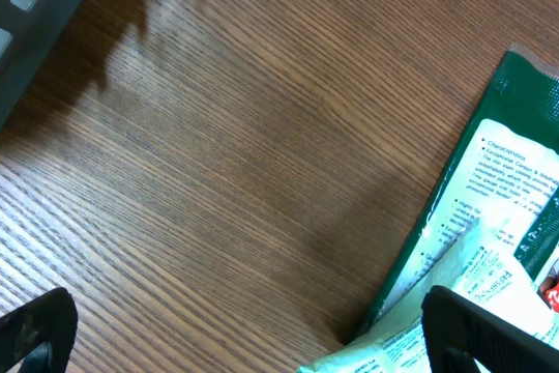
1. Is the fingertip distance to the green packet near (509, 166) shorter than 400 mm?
Yes
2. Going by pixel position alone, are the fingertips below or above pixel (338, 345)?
Above
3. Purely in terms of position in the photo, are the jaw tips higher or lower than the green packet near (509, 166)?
Lower
